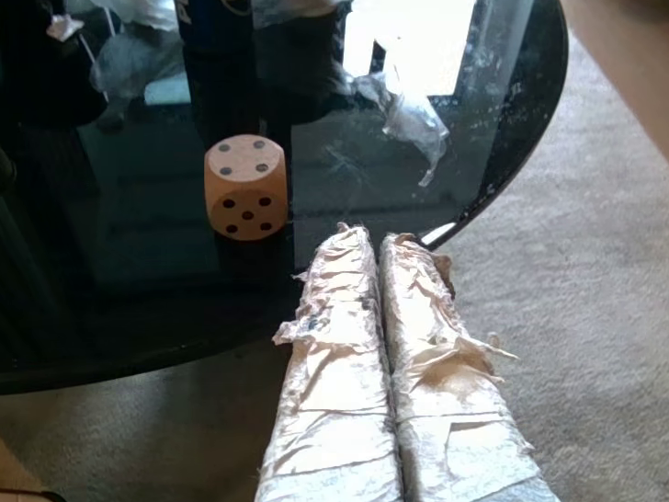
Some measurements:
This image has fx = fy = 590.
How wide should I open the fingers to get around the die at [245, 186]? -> Looks like 5.0 cm.
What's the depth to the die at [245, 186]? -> It's roughly 34.7 cm from the lens.
